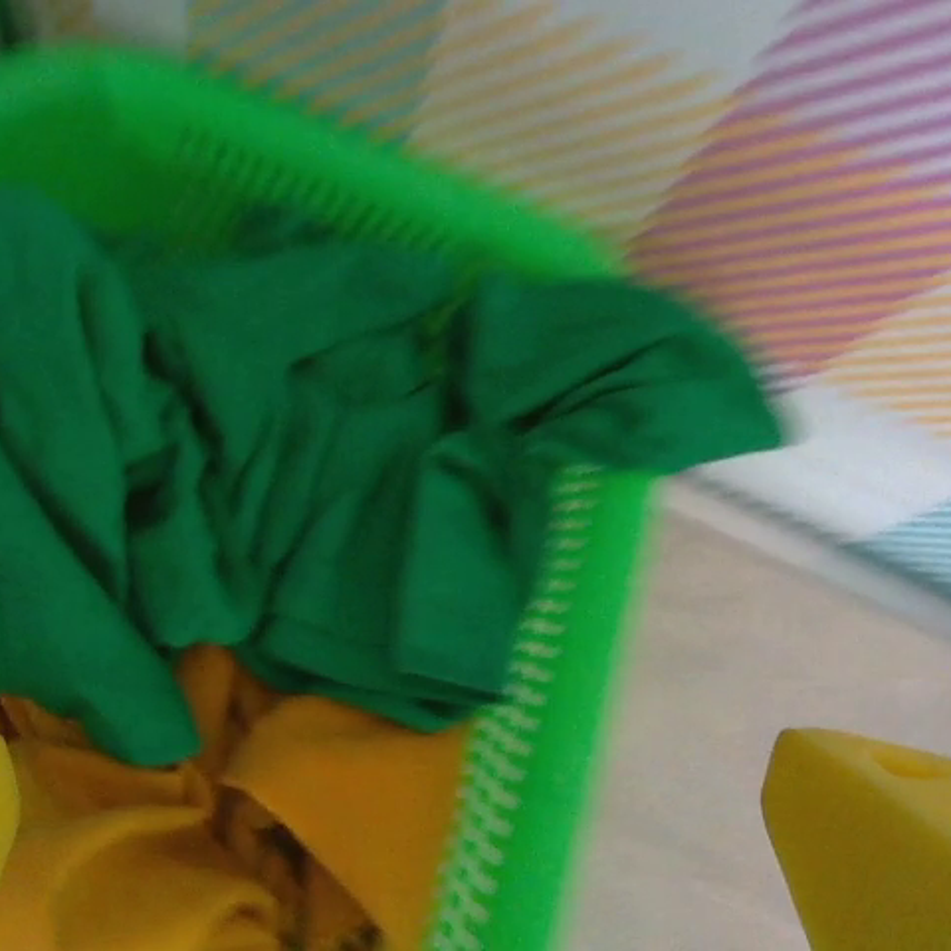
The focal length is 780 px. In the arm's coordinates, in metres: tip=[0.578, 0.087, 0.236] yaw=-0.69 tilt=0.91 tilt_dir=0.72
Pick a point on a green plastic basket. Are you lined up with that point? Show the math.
Green plastic basket: pixel (553, 696)
Going straight down, the gripper lands at: (293, 809)
Error right in the image ≈ 0.070 m
Error up in the image ≈ 0.028 m
Image right, in the arm's axes = (cos(yaw), sin(yaw)) = (cos(-0.69), sin(-0.69)) = (0.771, -0.637)
Image up, in the arm's axes = (-sin(yaw), cos(yaw)) = (0.637, 0.771)
Move = error right · image right + error up · image up = 0.070 · (0.771, -0.637) + 0.028 · (0.637, 0.771) = (0.072, -0.023) m
Goal = tip + move = (0.578, 0.087) + (0.072, -0.023) = (0.650, 0.064) m
Distance to move = √(0.072² + (-0.023)²) = 0.076 m
Lined up (within 0.02 m)? 0.076 ≥ 0.02, so no
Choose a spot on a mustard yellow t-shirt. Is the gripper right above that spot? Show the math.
Mustard yellow t-shirt: pixel (323, 793)
Going straight down, the gripper lands at: (293, 809)
Error right in the image ≈ 0.008 m
Error up in the image ≈ 0.004 m
Image right, in the arm's axes = (cos(yaw), sin(yaw)) = (cos(-0.69), sin(-0.69)) = (0.771, -0.637)
Image up, in the arm's axes = (-sin(yaw), cos(yaw)) = (0.637, 0.771)
Move = error right · image right + error up · image up = 0.008 · (0.771, -0.637) + 0.004 · (0.637, 0.771) = (0.009, -0.002) m
Goal = tip + move = (0.578, 0.087) + (0.009, -0.002) = (0.587, 0.085) m
Distance to move = √(0.009² + (-0.002)²) = 0.009 m
Lined up (within 0.02 m)? 0.009 < 0.02, so yes
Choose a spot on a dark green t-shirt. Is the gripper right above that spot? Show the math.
Dark green t-shirt: pixel (298, 436)
Going straight down, the gripper lands at: (293, 809)
Error right in the image ≈ -0.003 m
Error up in the image ≈ 0.113 m
Image right, in the arm's axes = (cos(yaw), sin(yaw)) = (cos(-0.69), sin(-0.69)) = (0.771, -0.637)
Image up, in the arm's axes = (-sin(yaw), cos(yaw)) = (0.637, 0.771)
Move = error right · image right + error up · image up = -0.003 · (0.771, -0.637) + 0.113 · (0.637, 0.771) = (0.070, 0.089) m
Goal = tip + move = (0.578, 0.087) + (0.070, 0.089) = (0.648, 0.176) m
Distance to move = √(0.070² + 0.089²) = 0.113 m
Lined up (within 0.02 m)? 0.113 ≥ 0.02, so no
